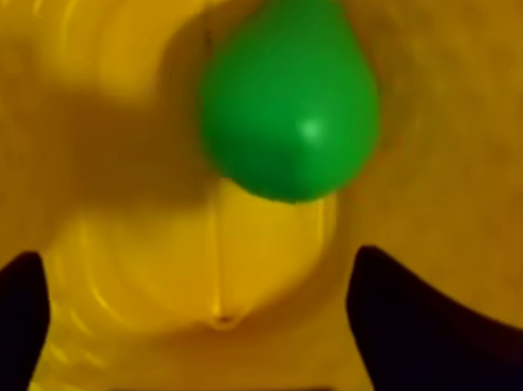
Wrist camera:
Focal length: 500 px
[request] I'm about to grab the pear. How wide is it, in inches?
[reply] 2.3
